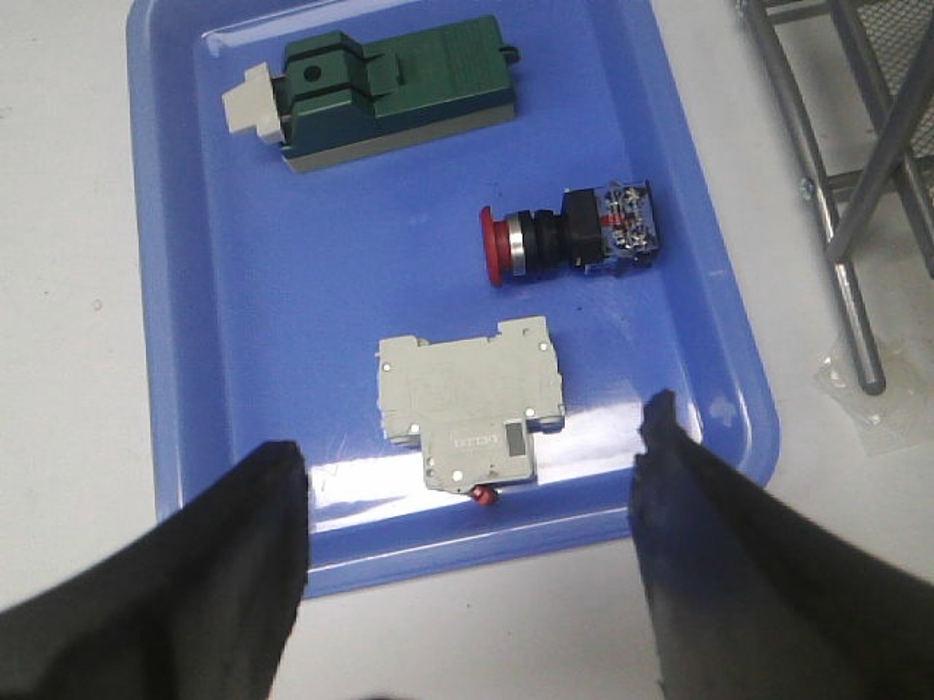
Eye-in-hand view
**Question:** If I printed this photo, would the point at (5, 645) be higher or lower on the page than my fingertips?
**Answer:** lower

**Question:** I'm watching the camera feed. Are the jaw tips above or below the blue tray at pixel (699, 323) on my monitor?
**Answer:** below

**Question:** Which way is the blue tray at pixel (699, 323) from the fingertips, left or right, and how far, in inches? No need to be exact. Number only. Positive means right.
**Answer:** 4

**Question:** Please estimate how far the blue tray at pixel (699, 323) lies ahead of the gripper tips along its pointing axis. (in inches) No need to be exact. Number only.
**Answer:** 7

